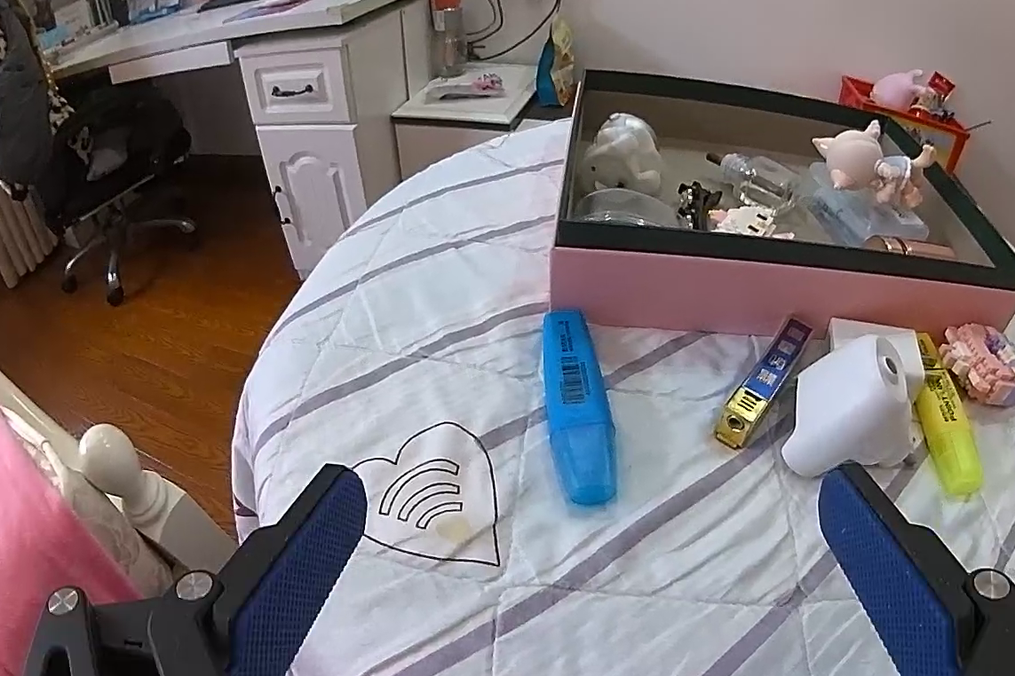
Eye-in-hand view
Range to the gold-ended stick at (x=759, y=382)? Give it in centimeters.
23.0 cm
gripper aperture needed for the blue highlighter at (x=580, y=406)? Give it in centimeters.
2.6 cm
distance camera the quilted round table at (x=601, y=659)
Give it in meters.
0.153 m
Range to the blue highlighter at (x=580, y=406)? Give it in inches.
8.7 in
